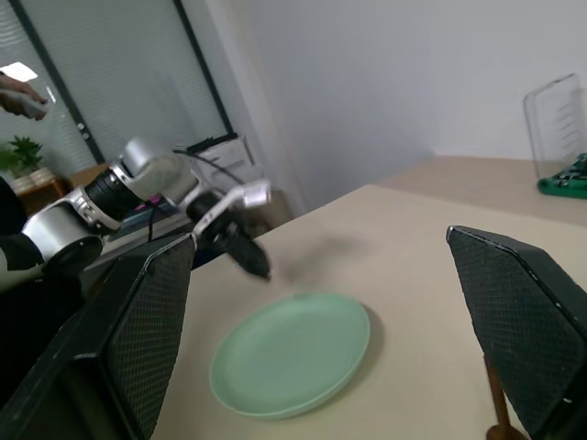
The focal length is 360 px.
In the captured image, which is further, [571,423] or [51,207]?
[51,207]

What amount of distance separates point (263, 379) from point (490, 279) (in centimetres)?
36.5

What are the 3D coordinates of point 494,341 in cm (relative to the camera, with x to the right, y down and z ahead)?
(4.6, 2.7, 8.0)

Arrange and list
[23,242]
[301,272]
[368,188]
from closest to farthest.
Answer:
[23,242]
[301,272]
[368,188]

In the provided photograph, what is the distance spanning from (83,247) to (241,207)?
0.199 metres

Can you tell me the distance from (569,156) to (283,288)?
1.766 ft

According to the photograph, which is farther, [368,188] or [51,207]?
[368,188]

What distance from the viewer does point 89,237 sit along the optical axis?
1.448 feet

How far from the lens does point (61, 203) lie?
17.36 inches

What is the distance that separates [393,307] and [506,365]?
374 mm

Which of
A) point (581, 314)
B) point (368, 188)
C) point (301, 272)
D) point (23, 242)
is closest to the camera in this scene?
point (581, 314)

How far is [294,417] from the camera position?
33.9cm

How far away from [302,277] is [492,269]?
50.3 centimetres

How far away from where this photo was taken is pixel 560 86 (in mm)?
588

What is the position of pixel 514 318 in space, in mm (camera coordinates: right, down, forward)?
(46, 20, 73)

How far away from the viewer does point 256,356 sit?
1.450 ft

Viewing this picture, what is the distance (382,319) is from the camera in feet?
1.379

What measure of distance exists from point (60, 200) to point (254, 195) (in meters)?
0.241

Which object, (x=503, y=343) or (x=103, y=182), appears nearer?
(x=503, y=343)

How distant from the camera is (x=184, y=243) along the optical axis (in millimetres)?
95

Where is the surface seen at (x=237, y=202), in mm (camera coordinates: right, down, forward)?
(-62, -21, 448)

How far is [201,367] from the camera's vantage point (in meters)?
0.460

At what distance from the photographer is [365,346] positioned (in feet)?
1.225
